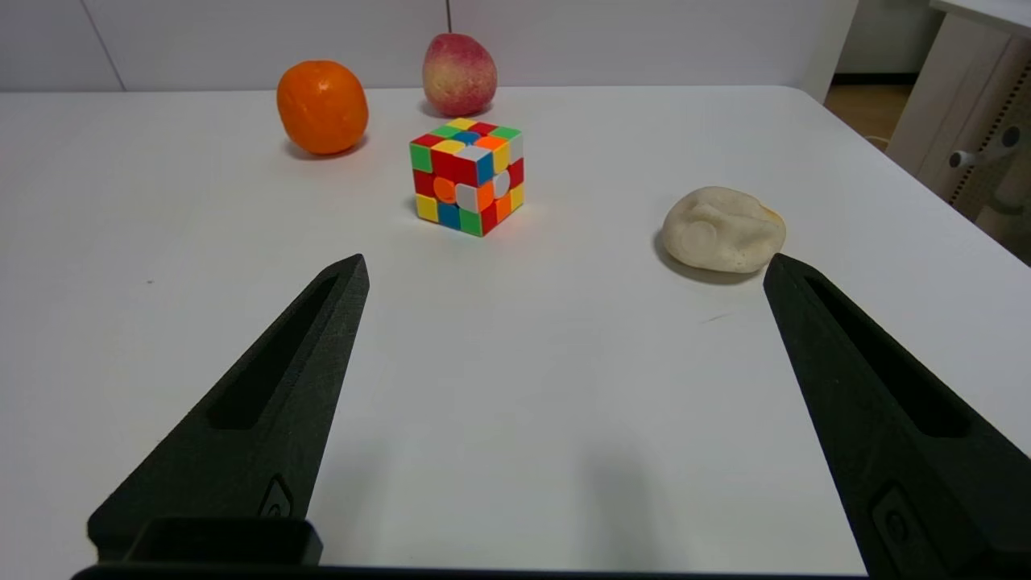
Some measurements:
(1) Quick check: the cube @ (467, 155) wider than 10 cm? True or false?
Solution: False
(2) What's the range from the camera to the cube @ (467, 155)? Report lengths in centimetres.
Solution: 33.0 cm
